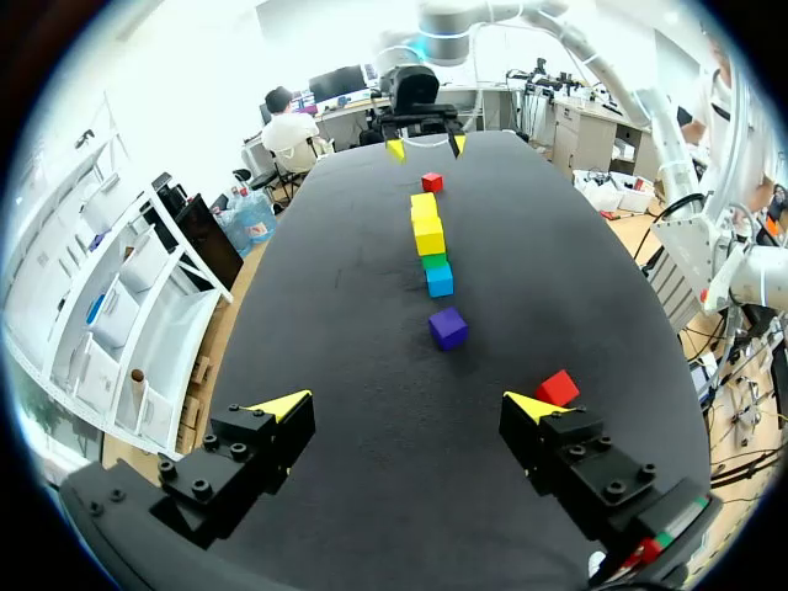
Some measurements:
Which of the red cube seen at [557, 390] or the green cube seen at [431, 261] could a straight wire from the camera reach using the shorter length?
the red cube

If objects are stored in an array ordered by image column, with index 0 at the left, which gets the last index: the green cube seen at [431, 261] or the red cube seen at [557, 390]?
the red cube

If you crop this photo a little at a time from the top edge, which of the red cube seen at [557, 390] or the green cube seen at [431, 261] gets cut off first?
the green cube

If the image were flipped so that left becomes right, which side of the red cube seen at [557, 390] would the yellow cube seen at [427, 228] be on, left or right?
right

